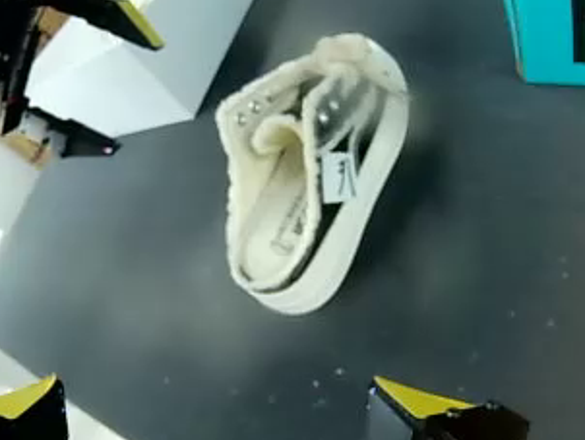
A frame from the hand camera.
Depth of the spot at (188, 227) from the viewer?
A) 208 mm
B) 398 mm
B
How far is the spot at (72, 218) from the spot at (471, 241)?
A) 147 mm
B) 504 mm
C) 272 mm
B
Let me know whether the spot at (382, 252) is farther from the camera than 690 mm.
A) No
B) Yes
A
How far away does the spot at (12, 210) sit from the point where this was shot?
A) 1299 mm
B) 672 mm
A
